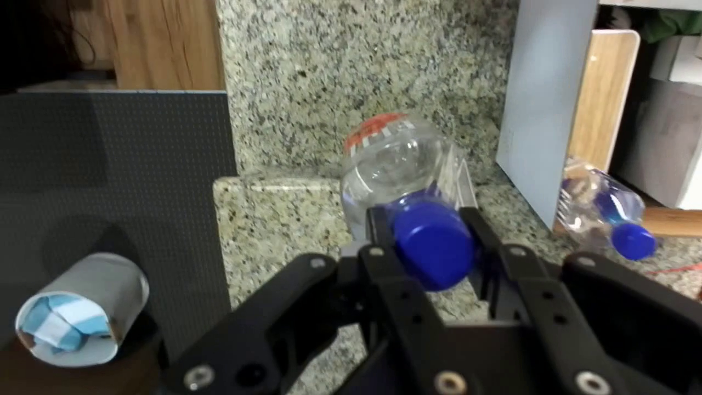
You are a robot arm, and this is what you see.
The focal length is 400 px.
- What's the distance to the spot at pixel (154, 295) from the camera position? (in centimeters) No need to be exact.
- Looks like 192 cm.
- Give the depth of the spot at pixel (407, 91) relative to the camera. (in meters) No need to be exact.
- The camera is 0.66 m from the spot at pixel (407, 91).
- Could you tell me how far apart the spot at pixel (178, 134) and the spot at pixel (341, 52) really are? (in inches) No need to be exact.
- My estimate is 46 in.
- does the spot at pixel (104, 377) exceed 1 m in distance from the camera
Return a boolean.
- true
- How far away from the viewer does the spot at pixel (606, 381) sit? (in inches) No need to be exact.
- Approximately 3 in.
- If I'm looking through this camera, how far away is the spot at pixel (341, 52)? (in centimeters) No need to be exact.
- That's 64 cm.
